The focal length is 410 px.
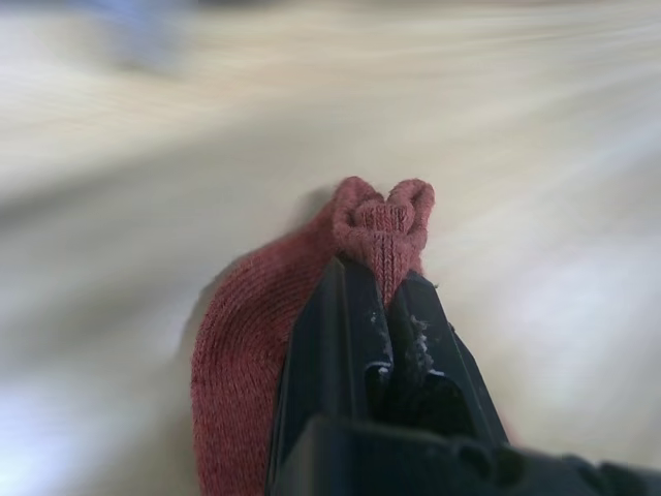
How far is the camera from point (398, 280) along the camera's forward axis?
0.245ft

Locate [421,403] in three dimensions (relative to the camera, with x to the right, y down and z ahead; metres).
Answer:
(0.014, 0.023, 0.061)

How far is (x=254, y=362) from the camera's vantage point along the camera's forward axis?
0.091 m

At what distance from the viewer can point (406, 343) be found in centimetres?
6.5

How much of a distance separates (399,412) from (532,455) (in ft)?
0.062

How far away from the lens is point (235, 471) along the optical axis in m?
0.079

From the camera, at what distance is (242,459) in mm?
80

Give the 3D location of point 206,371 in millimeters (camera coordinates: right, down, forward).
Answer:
(-27, 27, 88)

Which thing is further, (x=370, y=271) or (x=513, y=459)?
(x=370, y=271)

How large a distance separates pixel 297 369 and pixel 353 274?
0.021 m

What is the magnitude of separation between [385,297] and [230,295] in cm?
4.0

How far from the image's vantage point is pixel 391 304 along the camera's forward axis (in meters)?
0.071

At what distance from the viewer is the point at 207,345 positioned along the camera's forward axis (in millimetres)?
90

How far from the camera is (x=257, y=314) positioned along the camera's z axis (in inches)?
3.75

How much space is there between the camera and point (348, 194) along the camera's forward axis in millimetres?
104

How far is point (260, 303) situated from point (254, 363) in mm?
14

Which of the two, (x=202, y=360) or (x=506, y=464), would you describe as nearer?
(x=506, y=464)

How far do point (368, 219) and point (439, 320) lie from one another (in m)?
0.030

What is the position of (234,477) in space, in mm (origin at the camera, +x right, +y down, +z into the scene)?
(-18, 45, 79)

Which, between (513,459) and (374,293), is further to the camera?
(374,293)
